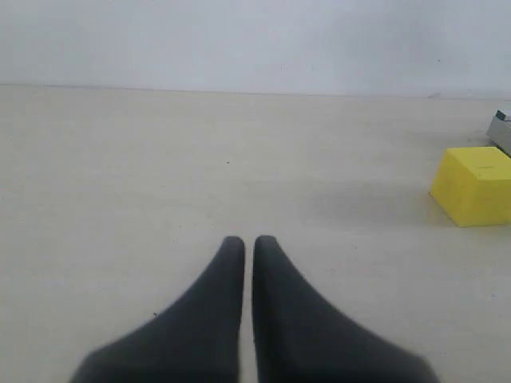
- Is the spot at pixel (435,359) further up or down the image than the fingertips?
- In the image, the spot at pixel (435,359) appears further down.
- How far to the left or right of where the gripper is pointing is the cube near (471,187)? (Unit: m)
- Something like 0.22 m to the right.
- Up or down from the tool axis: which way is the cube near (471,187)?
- Shift down.
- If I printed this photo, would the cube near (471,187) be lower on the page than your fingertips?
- No.
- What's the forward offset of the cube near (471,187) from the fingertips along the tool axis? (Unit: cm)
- Around 27 cm to go.
